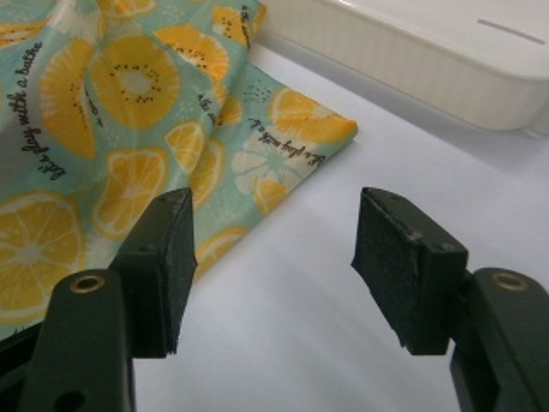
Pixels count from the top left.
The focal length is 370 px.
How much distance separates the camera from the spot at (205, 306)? The spot at (205, 306) sits about 15.3 cm away.
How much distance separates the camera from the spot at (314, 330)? The spot at (314, 330) sits about 14.4 cm away.
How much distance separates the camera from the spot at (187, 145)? The spot at (187, 145) sits about 16.5 cm away.
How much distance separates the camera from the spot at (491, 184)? The spot at (491, 184) sits about 16.7 cm away.
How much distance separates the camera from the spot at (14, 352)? The spot at (14, 352) sits about 6.5 cm away.
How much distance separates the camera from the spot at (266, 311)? The spot at (266, 311) sits about 14.9 cm away.
